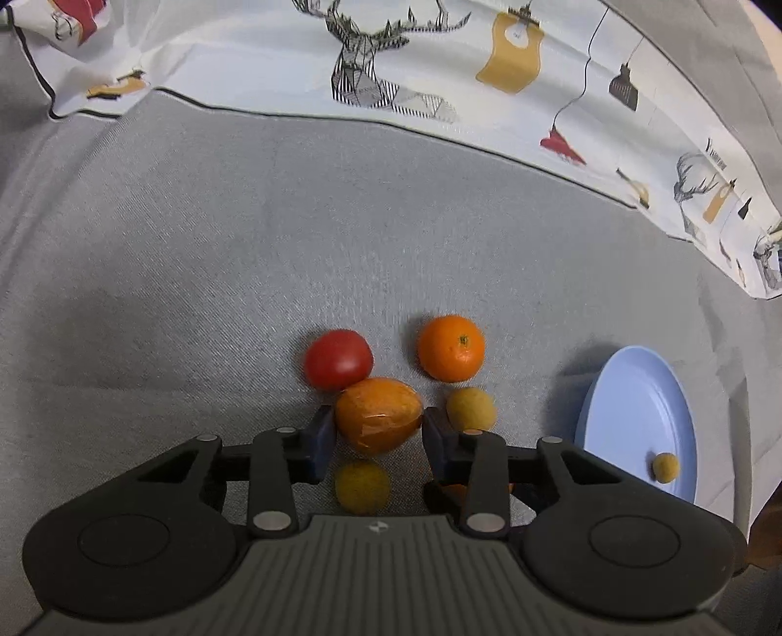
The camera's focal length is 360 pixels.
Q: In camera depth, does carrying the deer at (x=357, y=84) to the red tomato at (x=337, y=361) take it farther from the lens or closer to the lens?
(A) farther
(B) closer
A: (B)
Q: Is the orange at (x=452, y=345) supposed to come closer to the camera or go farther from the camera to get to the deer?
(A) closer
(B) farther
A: (B)
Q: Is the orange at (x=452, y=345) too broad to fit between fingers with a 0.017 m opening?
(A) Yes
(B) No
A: (A)
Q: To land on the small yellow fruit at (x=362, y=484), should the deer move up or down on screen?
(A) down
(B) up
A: (A)
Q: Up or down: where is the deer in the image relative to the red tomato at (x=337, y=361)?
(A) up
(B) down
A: (A)
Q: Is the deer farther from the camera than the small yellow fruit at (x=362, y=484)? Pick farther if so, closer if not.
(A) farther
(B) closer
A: (A)
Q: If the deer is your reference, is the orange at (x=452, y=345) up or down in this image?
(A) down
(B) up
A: (A)
